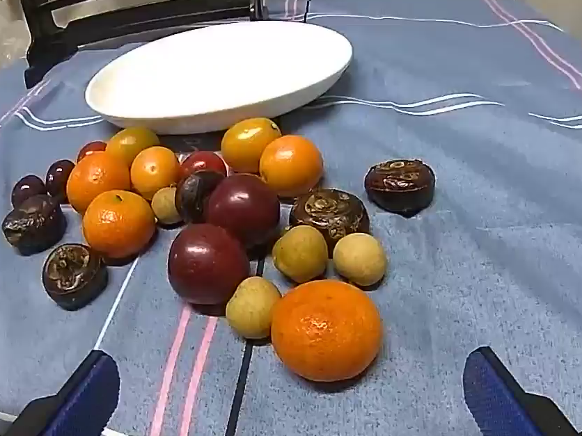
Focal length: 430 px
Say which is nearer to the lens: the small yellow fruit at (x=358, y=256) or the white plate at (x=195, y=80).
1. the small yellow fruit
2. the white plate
1.
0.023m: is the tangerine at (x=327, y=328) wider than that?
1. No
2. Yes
2.
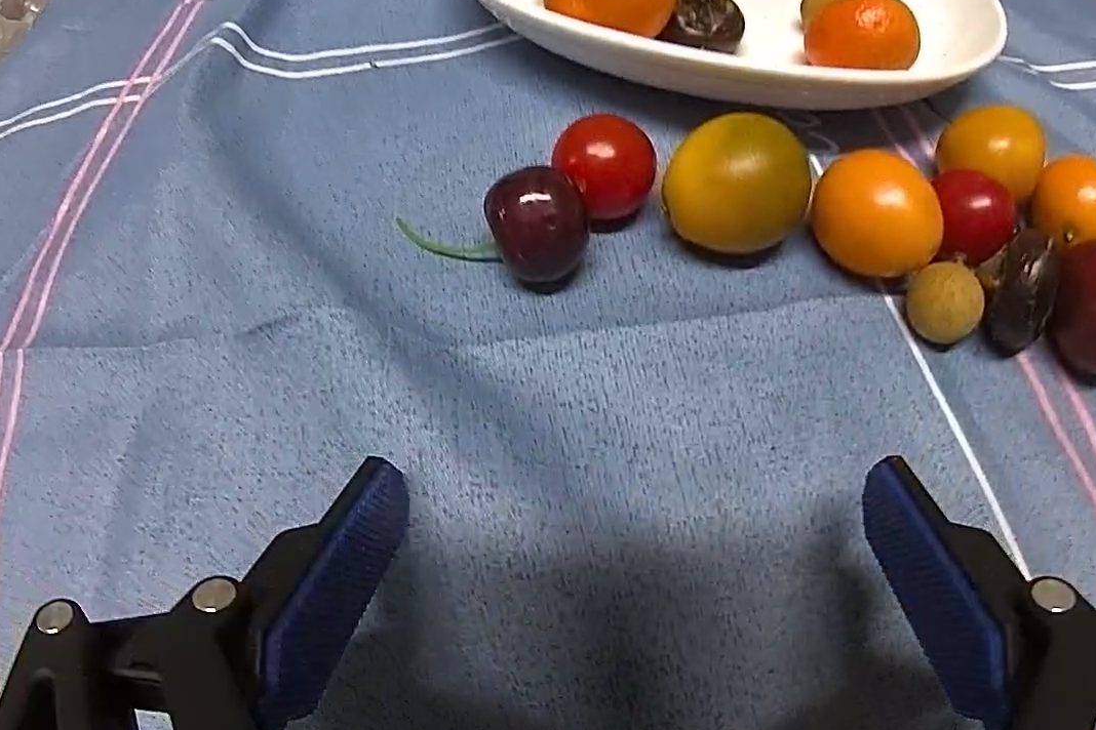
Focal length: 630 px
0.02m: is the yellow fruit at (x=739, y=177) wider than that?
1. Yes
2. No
1.
